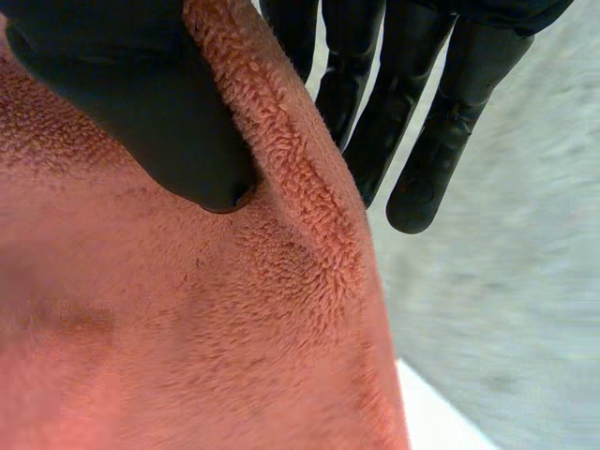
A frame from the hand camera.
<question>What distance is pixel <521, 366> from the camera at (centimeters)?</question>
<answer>About 45.4 cm from the camera.</answer>
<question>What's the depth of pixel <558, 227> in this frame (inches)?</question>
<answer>It's 17.3 in away.</answer>
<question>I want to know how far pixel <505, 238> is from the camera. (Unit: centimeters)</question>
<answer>It's 47.1 cm away.</answer>
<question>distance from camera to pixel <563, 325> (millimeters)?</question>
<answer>About 431 mm.</answer>
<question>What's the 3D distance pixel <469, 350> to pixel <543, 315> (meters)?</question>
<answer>Close to 0.100 m.</answer>
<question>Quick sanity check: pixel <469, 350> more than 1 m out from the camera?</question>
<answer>no</answer>
